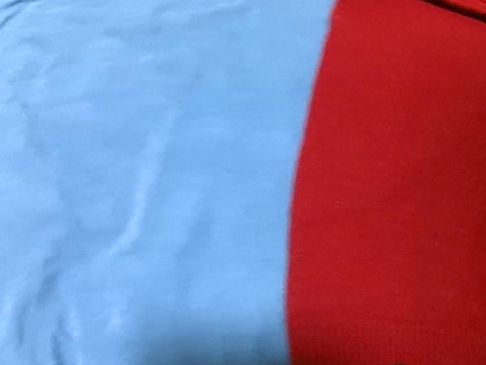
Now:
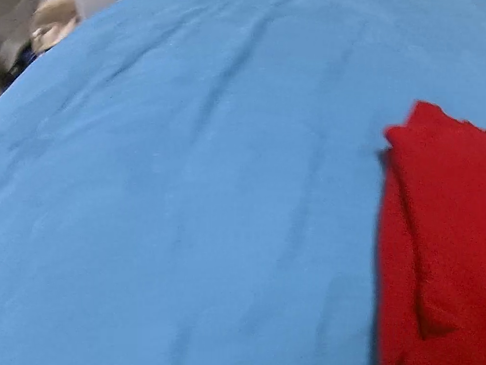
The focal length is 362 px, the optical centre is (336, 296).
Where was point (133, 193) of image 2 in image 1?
out of view
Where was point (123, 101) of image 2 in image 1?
out of view
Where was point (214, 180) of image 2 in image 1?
out of view
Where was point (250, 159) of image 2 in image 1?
out of view
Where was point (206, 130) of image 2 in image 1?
out of view
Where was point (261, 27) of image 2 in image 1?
out of view
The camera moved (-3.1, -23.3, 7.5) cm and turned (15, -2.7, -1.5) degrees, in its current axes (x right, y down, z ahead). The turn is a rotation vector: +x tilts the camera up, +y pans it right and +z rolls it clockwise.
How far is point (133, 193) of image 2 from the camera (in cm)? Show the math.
Same point in image 1: out of view, so can't triangulate
Estimated depth ~ 23.5 cm
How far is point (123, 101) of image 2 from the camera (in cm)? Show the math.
Same point in image 1: out of view, so can't triangulate
Estimated depth ~ 28.0 cm
